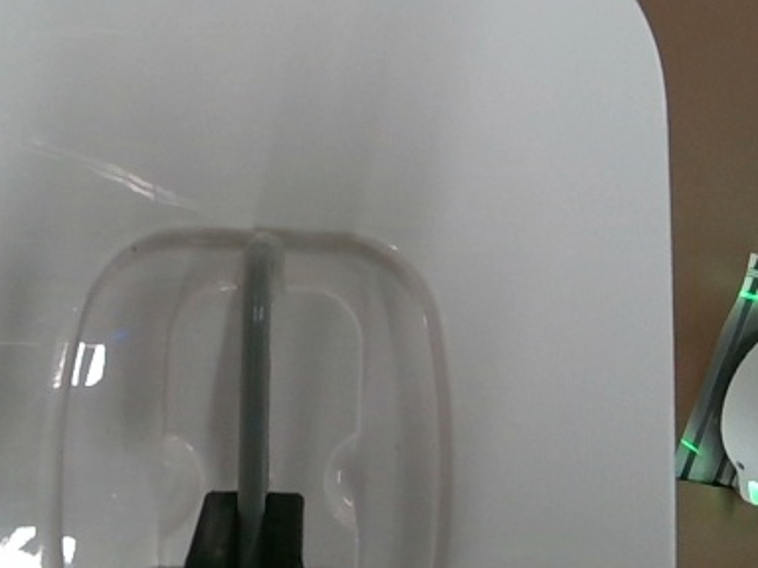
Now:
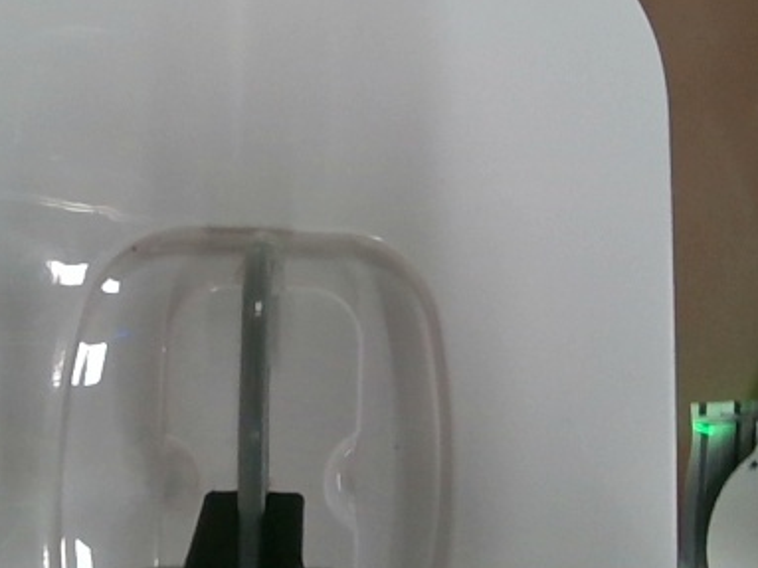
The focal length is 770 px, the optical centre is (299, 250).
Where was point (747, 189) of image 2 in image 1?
out of view
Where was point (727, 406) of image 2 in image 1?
out of view
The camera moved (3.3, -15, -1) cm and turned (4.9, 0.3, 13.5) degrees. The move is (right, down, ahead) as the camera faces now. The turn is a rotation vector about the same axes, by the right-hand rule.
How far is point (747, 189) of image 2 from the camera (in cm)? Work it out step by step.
Match in image 1: out of view, so can't triangulate
Estimated depth ≈ 60.9 cm
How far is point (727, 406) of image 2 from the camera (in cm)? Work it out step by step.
Match in image 1: out of view, so can't triangulate
Estimated depth ≈ 62.1 cm
